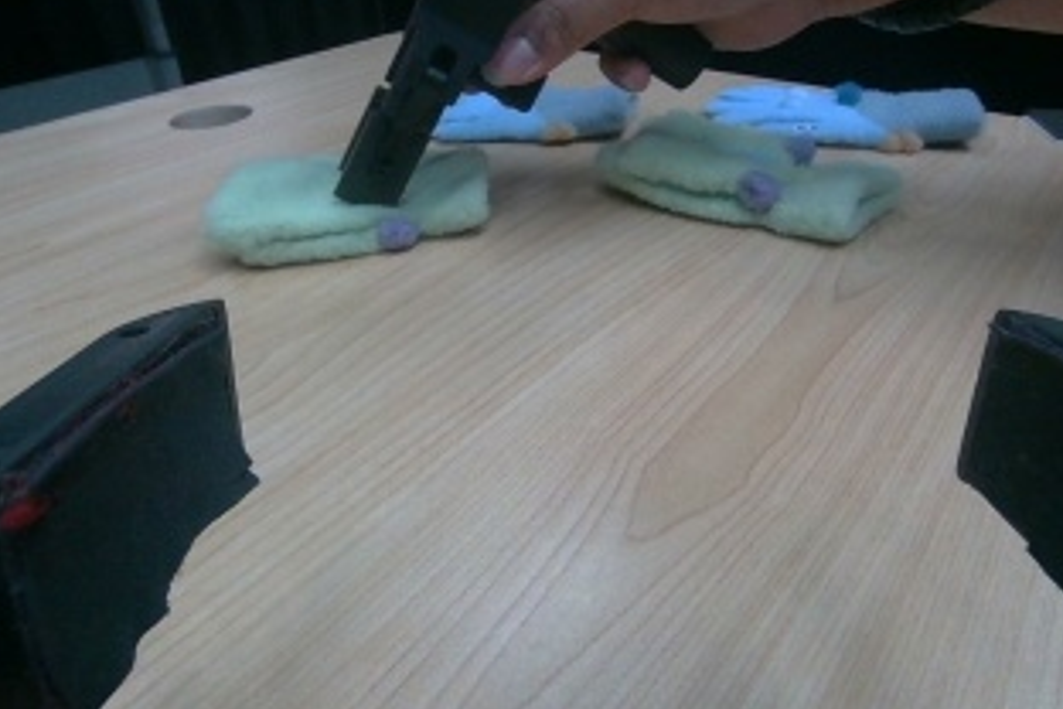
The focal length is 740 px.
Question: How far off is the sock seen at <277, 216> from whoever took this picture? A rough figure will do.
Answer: 28 centimetres.

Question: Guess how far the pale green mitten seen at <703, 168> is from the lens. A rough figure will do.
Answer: 30 centimetres.

